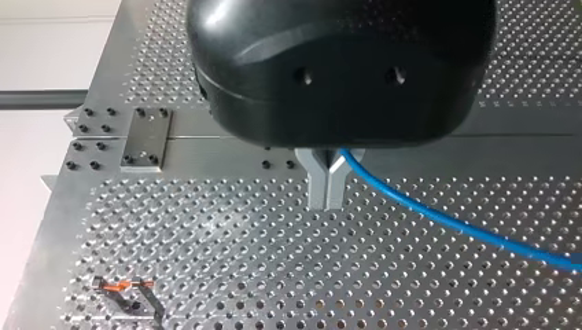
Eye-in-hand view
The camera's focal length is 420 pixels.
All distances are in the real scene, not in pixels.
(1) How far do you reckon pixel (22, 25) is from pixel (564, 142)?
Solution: Just about 208.4 centimetres.
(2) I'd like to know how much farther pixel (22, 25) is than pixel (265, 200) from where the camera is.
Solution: 131.6 centimetres farther.
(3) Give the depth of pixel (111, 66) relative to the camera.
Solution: Pixel (111, 66) sits about 62.2 centimetres away.
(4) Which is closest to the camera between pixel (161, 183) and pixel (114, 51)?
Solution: Pixel (161, 183) is closer.
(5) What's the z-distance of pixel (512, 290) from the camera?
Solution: That's 43.2 centimetres.
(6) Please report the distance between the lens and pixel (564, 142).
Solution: It's 54.2 centimetres away.
